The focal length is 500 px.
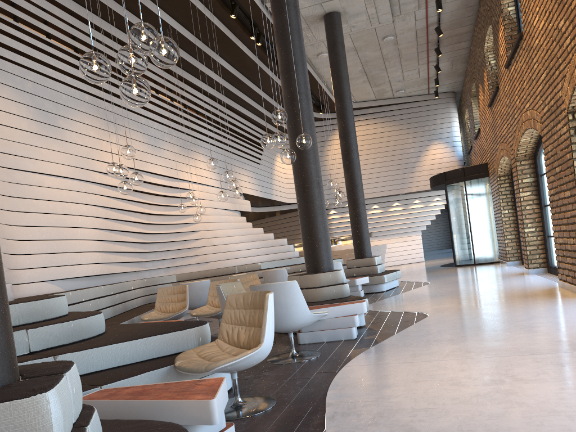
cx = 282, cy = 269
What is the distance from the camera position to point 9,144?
6.19m

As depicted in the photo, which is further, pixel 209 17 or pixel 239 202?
pixel 239 202

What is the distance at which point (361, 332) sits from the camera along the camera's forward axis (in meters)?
5.70

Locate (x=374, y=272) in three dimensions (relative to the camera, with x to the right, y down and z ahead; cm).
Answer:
(195, 6, 1041)

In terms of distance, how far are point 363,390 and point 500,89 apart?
8919 millimetres

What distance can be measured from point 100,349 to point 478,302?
5.21 meters

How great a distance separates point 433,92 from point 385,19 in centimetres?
749

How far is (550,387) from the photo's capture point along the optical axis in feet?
9.64

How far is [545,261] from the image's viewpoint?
942cm

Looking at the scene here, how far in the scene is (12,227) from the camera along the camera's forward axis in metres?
6.04

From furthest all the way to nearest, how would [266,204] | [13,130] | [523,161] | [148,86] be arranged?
[266,204] > [523,161] > [13,130] > [148,86]

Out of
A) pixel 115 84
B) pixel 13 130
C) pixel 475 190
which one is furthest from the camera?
pixel 475 190

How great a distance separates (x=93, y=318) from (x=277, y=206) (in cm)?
1516

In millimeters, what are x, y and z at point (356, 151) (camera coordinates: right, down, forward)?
(1610, -2546, 10693)

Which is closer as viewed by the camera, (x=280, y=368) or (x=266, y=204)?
(x=280, y=368)

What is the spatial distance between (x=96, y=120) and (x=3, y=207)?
2620 millimetres

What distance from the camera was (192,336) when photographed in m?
3.73

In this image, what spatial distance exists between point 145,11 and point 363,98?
10.4 metres

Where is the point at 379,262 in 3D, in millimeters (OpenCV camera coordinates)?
(2098, -144, 10709)

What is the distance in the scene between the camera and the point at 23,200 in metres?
6.30

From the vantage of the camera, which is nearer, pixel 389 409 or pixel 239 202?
pixel 389 409

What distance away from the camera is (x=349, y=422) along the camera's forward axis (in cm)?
282

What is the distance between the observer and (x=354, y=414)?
115 inches
